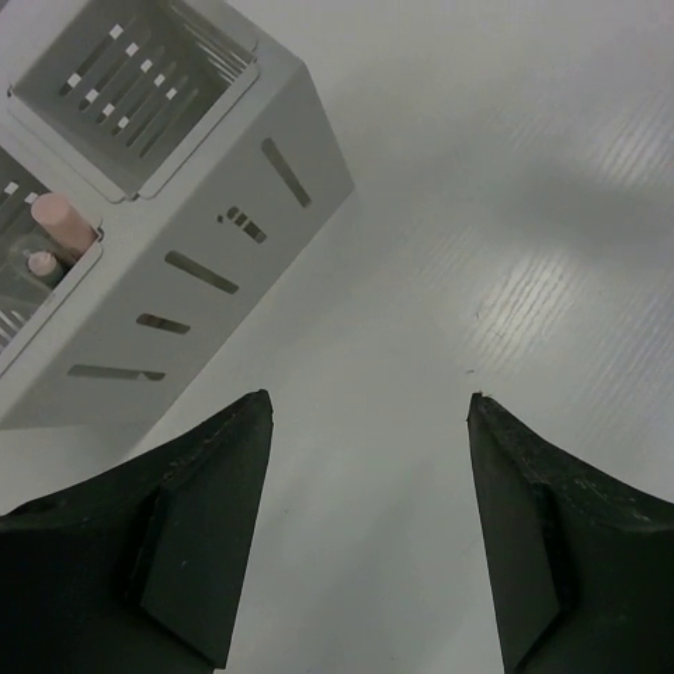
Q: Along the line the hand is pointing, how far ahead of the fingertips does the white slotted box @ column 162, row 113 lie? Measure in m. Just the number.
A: 0.204
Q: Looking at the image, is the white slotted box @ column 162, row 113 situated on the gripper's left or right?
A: left
